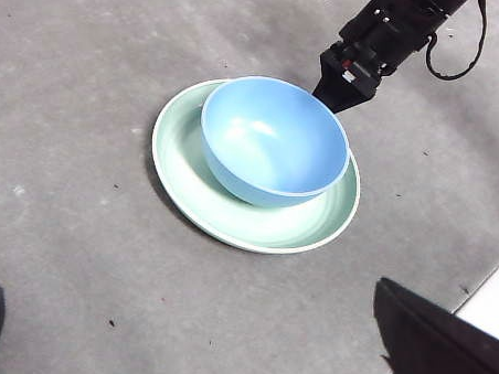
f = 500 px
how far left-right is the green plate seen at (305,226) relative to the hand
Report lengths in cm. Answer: Right by 10.3cm
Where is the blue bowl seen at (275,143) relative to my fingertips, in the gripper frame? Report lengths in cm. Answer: Right by 8.2cm, down by 7.5cm, forward by 37.4cm
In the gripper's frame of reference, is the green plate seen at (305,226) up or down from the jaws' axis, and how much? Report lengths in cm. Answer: Down by 13.5cm
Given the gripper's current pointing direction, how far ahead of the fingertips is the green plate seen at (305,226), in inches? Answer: Approx. 12.2in
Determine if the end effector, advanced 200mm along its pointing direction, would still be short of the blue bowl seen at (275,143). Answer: Yes
